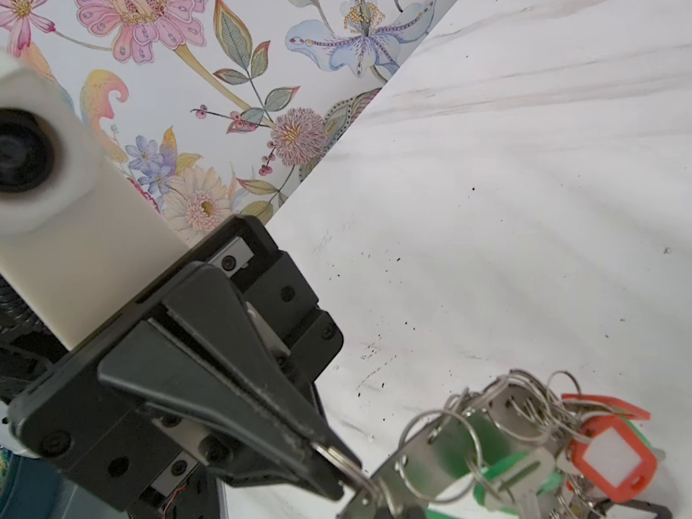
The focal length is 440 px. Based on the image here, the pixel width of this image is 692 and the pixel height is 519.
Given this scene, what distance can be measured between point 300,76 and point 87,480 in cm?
63.0

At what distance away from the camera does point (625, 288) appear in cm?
26.9

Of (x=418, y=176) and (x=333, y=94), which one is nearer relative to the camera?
(x=418, y=176)

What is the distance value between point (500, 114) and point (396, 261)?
18.1 centimetres

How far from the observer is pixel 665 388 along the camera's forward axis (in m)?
0.23

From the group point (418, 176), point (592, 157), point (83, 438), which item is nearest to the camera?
point (83, 438)

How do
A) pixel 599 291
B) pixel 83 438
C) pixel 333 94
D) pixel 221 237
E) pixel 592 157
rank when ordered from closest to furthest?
1. pixel 83 438
2. pixel 221 237
3. pixel 599 291
4. pixel 592 157
5. pixel 333 94

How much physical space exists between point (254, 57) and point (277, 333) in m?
0.57

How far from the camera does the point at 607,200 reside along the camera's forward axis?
1.023 feet

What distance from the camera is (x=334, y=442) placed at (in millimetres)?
104

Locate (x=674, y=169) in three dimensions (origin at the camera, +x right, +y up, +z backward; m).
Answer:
(0.234, 0.060, -0.287)

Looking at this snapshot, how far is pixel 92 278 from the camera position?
15.5 cm

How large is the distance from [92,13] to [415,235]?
477mm

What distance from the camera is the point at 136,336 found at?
0.14 meters

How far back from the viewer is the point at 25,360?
20.3 centimetres

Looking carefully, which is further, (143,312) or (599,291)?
(599,291)

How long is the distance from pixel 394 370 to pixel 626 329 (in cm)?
18.7

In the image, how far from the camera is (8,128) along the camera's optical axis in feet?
0.38

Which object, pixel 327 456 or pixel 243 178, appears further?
pixel 243 178

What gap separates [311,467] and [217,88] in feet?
2.12

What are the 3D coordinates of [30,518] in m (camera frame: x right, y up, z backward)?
(-0.467, -0.368, -0.693)

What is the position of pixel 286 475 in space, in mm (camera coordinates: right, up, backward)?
(-15, -55, -117)

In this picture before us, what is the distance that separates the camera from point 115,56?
613mm
